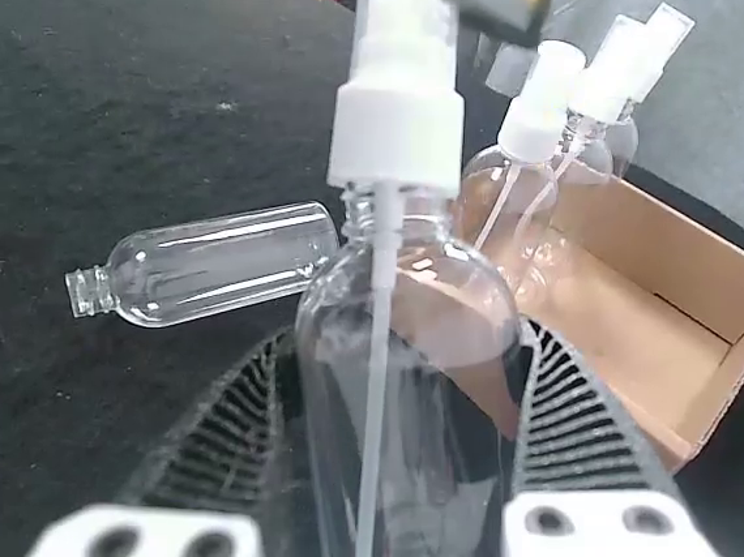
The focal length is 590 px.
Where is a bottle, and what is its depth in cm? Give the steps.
Location: (172, 275)
Edge pixels: (194, 221), (211, 314)
Size in pixels = sqrt((211 - 194)**2 + (314 - 221)**2) = 95 px
Real size ~ 4.2 cm
Depth = focal length * real size / size in pixels = 590 * 4.2 / 95 = 26.1 cm
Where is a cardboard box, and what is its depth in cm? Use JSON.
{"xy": [671, 309], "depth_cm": 32.7}
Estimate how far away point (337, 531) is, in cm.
11.4
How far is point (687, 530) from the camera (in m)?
0.079
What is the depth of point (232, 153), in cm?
35.9
